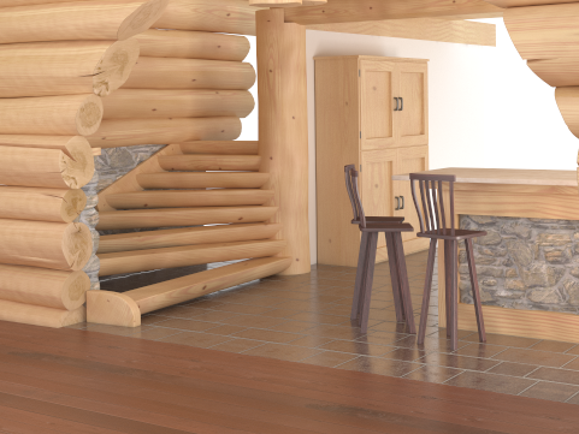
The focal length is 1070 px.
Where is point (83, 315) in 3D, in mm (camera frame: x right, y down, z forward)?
(-1794, 858, 9306)

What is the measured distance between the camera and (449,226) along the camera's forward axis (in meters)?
8.89

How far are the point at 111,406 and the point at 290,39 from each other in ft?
19.3

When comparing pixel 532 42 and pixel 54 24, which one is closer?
pixel 532 42

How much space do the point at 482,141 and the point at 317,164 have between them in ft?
16.4

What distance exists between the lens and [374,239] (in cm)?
876

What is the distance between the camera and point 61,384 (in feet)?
23.8

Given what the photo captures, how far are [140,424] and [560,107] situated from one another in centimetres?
319

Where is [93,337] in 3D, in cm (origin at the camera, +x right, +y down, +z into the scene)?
(-159, 97, 868)

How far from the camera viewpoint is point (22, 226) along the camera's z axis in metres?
9.23

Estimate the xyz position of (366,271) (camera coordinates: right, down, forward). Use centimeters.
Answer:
(64, 45, 901)

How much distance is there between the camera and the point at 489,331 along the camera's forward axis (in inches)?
347

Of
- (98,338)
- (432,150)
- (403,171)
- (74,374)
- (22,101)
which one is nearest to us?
(74,374)

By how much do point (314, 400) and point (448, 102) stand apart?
30.7 feet

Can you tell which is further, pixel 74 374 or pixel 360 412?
pixel 74 374

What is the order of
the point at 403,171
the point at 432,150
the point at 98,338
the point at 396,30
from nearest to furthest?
the point at 98,338 < the point at 403,171 < the point at 396,30 < the point at 432,150

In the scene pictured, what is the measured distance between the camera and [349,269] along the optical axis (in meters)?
12.1

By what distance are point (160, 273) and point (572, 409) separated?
6.12 metres

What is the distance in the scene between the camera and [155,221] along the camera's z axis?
439 inches

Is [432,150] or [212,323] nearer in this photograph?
[212,323]

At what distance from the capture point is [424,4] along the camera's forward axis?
10604 millimetres

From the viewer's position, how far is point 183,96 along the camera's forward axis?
1220 cm

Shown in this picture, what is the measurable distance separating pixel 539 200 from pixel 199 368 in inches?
117
